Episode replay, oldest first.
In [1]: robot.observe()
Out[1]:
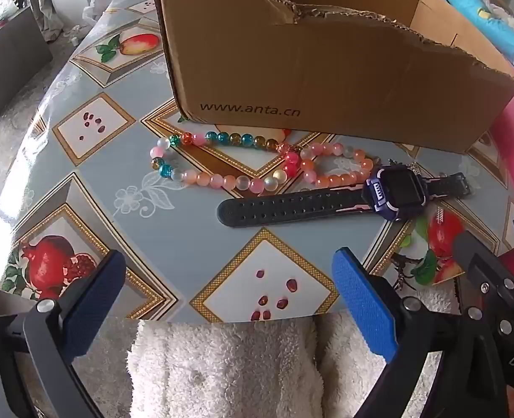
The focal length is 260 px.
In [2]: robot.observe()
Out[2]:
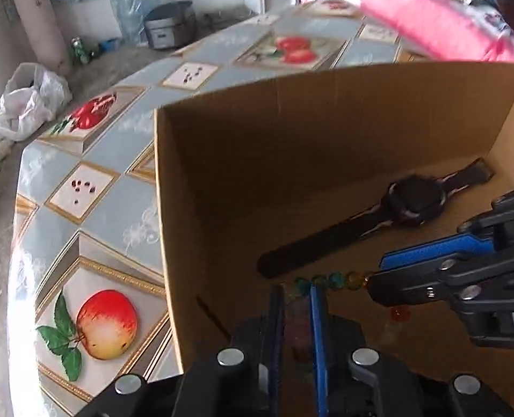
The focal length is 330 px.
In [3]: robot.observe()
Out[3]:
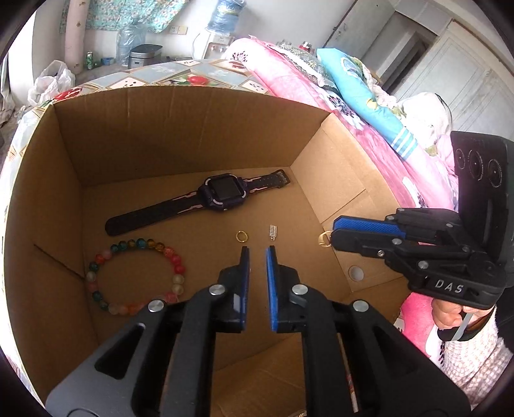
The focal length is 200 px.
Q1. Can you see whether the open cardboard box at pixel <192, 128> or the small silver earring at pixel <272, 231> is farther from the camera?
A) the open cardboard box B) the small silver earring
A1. B

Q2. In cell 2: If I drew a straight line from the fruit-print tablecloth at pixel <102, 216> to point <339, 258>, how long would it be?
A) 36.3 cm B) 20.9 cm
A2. B

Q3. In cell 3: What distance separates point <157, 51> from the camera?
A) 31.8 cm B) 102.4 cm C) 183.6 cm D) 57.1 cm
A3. B

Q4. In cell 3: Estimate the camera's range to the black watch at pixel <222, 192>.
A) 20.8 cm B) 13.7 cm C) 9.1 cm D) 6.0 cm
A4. A

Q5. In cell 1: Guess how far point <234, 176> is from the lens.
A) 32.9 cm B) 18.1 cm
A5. B

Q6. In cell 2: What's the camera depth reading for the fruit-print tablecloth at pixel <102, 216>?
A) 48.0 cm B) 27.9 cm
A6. B

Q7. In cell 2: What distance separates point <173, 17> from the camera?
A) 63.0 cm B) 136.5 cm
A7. B

